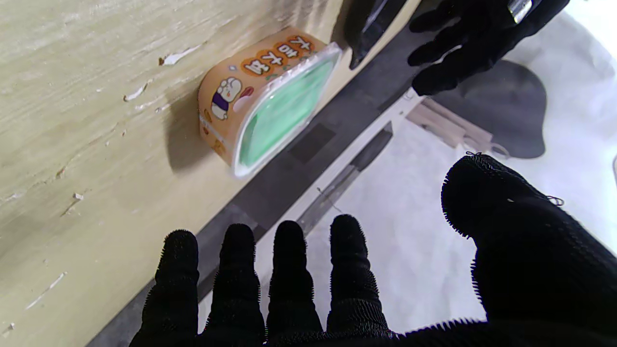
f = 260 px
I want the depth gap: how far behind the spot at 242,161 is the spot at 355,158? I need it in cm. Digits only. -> 36.8
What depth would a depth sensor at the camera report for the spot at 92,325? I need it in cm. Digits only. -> 35.4
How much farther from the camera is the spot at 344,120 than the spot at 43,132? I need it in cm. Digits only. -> 54.2
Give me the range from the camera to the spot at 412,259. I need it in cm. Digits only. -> 51.9
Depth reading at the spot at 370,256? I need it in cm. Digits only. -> 51.8
